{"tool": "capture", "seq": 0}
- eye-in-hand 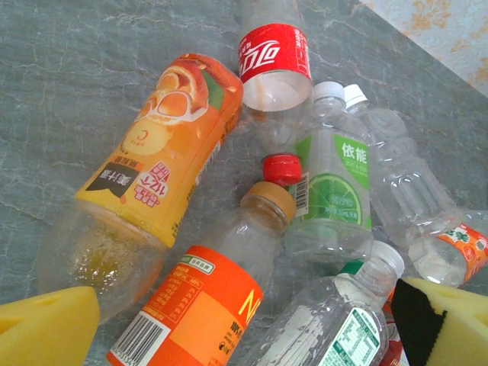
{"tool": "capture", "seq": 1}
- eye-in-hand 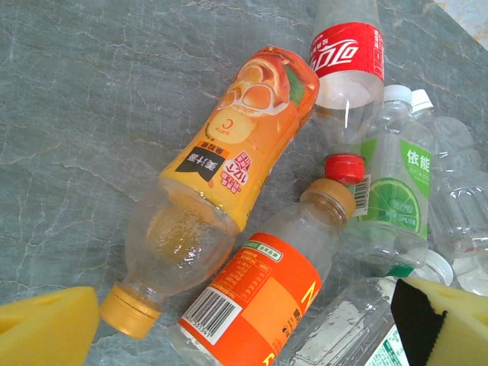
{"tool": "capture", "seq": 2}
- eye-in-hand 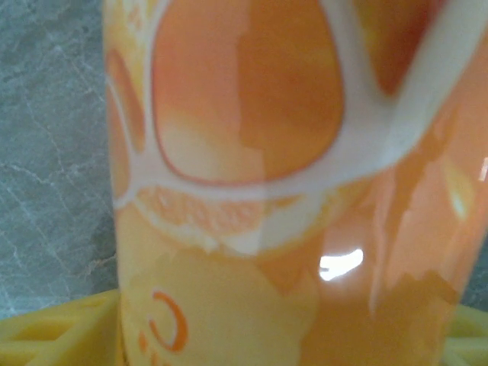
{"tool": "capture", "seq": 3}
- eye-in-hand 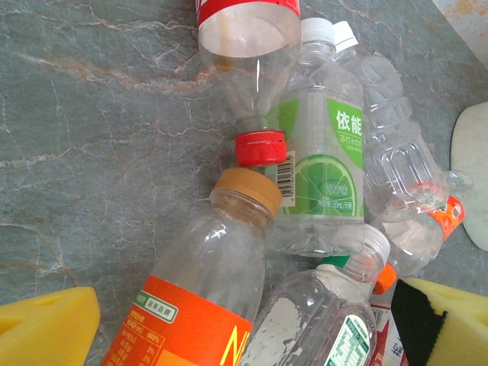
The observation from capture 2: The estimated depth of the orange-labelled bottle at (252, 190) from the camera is 51 mm.
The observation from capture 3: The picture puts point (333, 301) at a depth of 179 mm.
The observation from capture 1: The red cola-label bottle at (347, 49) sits 235 mm from the camera.
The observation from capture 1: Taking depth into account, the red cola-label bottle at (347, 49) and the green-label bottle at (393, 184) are 111 mm apart.
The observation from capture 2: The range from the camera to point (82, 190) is 87 mm.
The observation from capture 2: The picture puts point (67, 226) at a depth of 90 mm.
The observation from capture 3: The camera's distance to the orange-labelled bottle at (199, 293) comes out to 127 mm.
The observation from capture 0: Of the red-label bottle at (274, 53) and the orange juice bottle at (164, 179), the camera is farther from the red-label bottle.
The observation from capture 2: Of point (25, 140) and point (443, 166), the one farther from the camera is point (25, 140).
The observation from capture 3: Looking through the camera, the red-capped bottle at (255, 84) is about 173 mm away.
